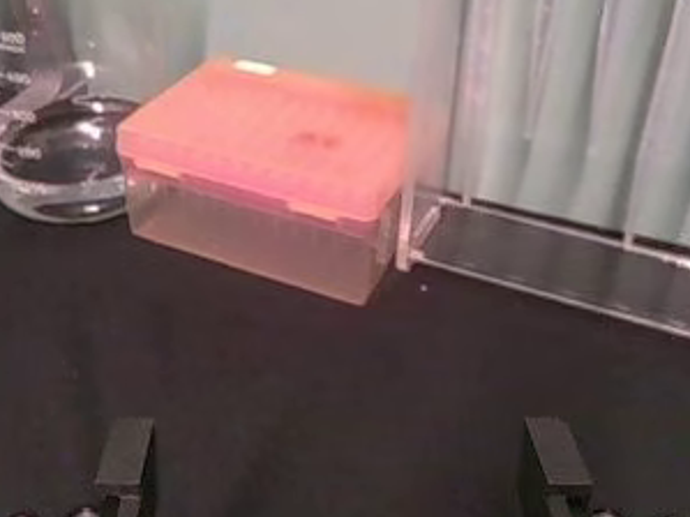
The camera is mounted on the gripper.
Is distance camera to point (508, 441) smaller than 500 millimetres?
Yes.
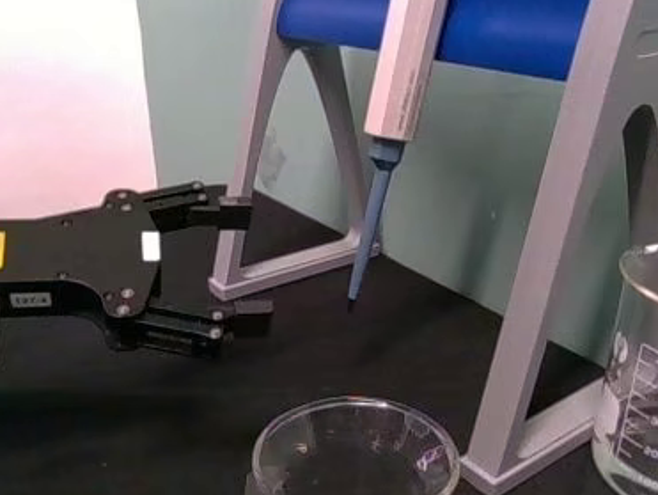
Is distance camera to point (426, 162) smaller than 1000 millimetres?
Yes.
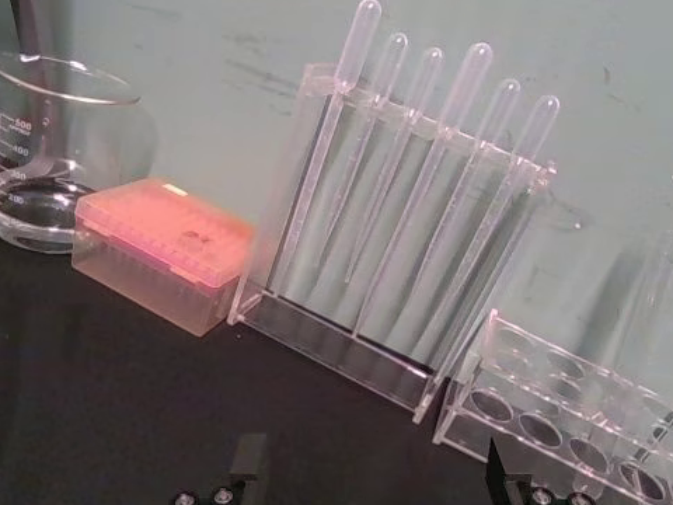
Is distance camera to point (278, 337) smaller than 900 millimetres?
Yes.
